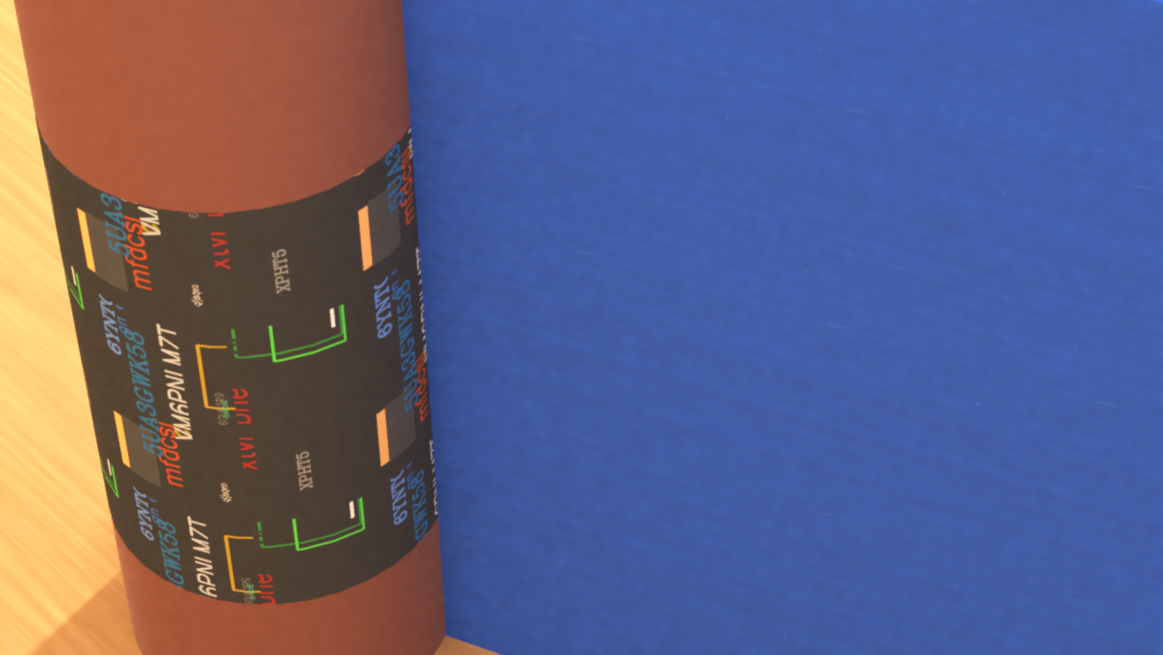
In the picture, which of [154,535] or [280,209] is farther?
[154,535]

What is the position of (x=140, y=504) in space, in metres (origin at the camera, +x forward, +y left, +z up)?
(0.583, 0.092, -0.037)

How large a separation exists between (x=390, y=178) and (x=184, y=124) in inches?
1.88

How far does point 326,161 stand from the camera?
51.5 cm

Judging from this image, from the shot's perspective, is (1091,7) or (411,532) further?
(411,532)

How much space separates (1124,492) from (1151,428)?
0.060ft

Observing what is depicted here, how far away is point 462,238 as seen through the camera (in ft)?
1.794

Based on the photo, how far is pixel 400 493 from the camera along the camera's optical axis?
0.587 m

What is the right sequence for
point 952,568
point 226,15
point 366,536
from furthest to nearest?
point 366,536 > point 952,568 > point 226,15

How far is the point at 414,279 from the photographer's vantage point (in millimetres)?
556

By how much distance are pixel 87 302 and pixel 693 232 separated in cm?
12.3

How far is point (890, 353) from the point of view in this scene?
0.518 m

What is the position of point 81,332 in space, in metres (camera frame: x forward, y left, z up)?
(0.563, 0.101, -0.001)

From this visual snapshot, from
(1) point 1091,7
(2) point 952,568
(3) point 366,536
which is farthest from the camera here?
(3) point 366,536

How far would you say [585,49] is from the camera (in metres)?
0.501

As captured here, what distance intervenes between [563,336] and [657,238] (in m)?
0.039

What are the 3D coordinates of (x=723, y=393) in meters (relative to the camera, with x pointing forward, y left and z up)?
(0.544, -0.028, -0.013)

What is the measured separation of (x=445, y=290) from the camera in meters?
0.559

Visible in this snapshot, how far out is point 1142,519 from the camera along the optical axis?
51.8 cm

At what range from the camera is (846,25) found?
472 millimetres

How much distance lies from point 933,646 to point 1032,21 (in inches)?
6.31

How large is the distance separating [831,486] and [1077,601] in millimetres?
53

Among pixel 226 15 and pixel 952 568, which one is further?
pixel 952 568
